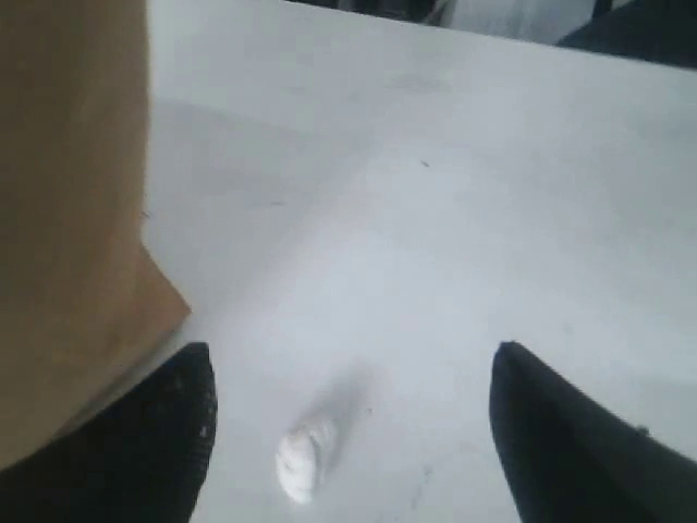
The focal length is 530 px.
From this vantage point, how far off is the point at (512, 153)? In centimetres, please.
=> 35.6 cm
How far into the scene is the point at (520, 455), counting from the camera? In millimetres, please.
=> 104 mm
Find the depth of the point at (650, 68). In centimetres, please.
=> 48.2 cm
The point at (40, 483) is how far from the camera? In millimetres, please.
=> 68 mm
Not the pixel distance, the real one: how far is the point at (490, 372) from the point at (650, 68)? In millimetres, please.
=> 404 mm
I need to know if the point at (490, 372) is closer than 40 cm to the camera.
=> Yes
